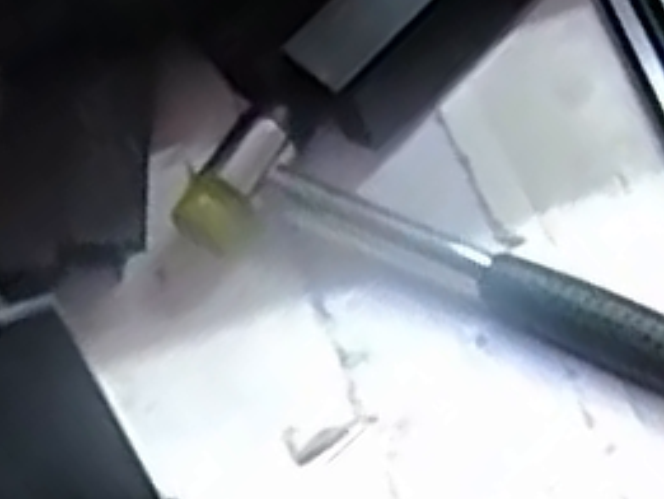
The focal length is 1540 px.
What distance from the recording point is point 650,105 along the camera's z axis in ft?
1.743

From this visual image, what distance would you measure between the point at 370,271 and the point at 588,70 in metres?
0.114

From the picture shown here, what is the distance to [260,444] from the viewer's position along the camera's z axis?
0.485 meters

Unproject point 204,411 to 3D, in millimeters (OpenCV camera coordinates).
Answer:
(-40, 51, 493)

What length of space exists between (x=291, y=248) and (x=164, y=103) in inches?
3.09

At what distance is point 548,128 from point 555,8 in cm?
5.3

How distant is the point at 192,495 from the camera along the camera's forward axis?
476 millimetres

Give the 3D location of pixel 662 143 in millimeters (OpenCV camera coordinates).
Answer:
(114, -36, 522)

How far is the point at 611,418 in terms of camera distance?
1.547 ft

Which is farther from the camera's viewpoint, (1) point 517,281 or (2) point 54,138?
(2) point 54,138

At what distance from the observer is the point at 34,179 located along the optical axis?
20.96 inches

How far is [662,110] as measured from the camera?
20.72 inches

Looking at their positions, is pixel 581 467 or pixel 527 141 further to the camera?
pixel 527 141

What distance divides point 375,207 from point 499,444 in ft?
0.318

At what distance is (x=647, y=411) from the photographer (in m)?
0.470

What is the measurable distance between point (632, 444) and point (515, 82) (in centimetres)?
14.9

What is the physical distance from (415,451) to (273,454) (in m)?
0.045

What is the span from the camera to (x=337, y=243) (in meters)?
0.517

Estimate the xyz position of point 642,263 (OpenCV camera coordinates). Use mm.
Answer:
(103, 5, 505)

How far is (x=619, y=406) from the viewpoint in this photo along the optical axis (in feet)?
1.551
